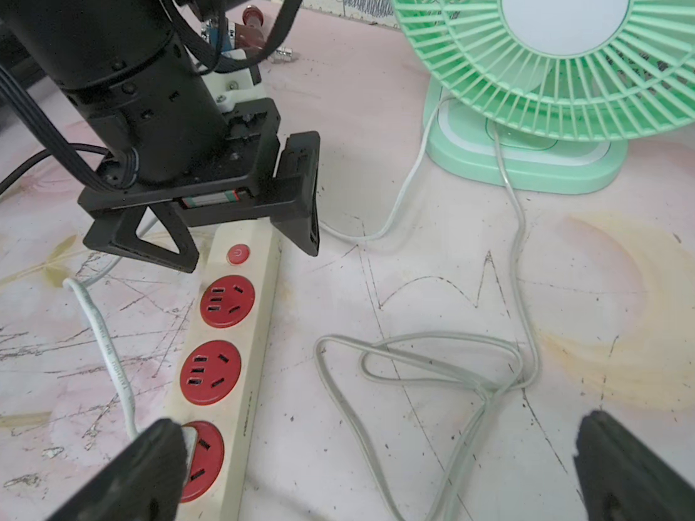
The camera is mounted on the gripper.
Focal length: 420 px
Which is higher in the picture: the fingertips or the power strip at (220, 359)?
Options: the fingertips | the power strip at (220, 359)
the power strip at (220, 359)
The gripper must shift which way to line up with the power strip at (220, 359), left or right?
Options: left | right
left
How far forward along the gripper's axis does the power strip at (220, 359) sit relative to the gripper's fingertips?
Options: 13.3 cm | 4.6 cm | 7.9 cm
13.3 cm
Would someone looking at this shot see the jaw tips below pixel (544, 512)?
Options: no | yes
no
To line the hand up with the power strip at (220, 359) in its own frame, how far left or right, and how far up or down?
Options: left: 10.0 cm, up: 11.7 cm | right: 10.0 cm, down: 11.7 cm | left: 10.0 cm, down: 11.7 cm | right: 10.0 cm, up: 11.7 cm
left: 10.0 cm, down: 11.7 cm
